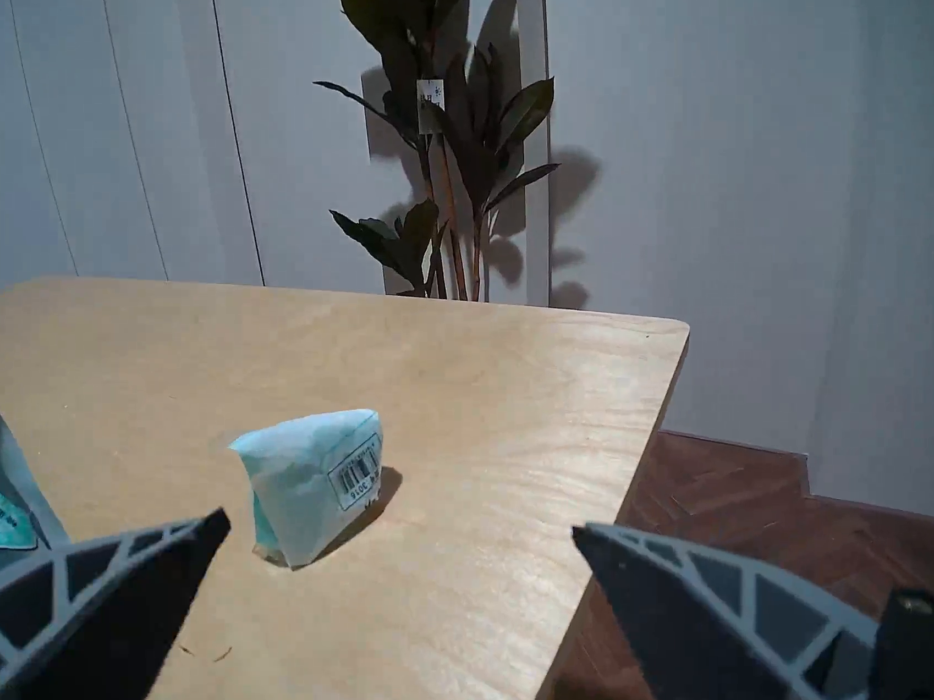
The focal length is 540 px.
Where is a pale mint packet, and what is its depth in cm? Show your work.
Pixel: (318, 487)
Edge pixels: (301, 418), (333, 542)
Size in pixels = sqrt((333 - 301)**2 + (542 - 418)**2) = 128 px
Real size ~ 5.5 cm
Distance = focal length * real size / size in pixels = 540 * 5.5 / 128 = 23.2 cm
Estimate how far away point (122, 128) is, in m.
2.118
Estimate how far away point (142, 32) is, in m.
1.895
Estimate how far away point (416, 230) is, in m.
1.265
